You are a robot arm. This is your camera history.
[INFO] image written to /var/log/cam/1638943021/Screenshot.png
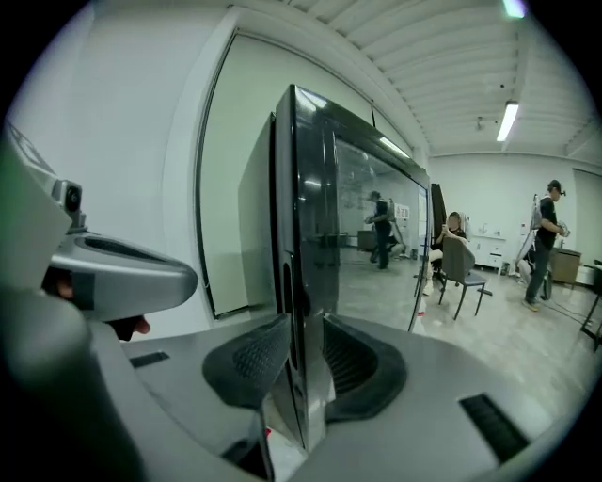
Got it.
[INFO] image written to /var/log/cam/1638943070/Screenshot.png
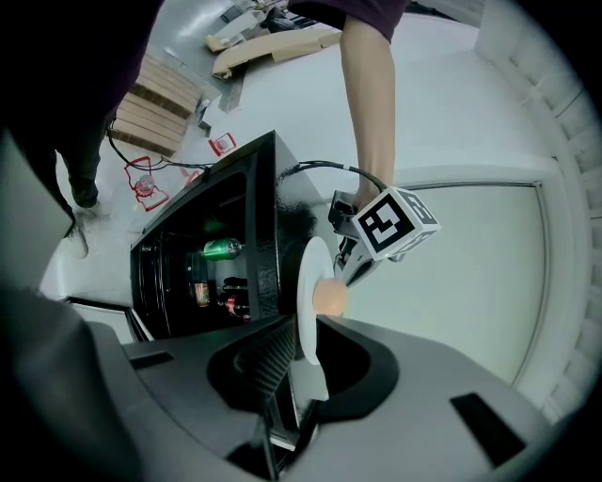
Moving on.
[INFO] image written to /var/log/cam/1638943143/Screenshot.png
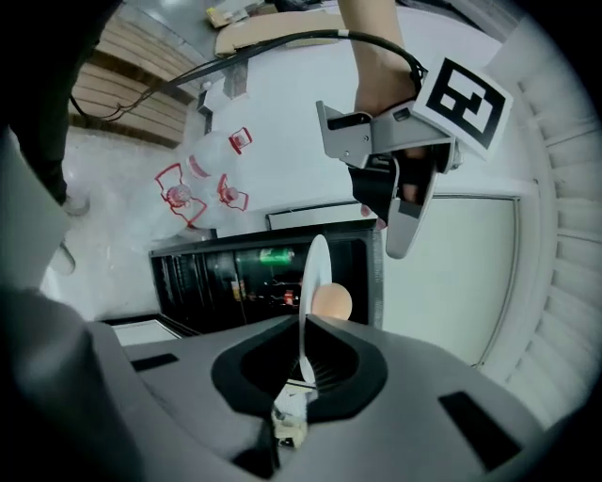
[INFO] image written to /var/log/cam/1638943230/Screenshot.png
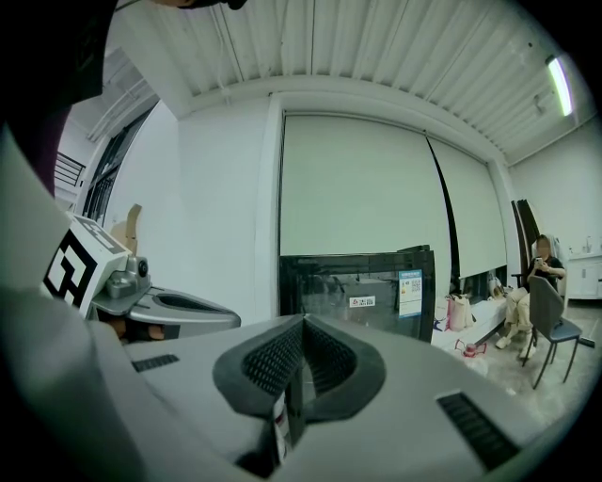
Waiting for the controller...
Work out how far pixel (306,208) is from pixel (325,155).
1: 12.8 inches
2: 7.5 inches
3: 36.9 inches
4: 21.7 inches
4
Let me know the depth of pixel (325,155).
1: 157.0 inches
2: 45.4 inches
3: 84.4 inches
2
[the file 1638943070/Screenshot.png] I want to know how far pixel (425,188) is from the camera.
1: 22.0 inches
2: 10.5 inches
1
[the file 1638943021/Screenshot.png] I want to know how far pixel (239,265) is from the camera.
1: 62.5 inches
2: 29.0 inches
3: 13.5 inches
2
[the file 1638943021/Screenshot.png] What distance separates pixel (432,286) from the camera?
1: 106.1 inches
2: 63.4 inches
2
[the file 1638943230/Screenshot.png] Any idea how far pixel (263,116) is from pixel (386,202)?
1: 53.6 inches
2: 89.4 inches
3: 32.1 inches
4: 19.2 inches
1
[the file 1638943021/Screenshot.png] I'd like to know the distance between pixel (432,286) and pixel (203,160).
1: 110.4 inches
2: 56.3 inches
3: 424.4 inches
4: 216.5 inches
1
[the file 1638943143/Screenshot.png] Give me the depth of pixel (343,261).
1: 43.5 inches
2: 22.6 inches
2
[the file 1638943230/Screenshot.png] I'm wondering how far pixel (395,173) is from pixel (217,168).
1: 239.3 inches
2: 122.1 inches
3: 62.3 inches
3
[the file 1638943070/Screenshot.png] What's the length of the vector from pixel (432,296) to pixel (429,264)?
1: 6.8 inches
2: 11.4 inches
1
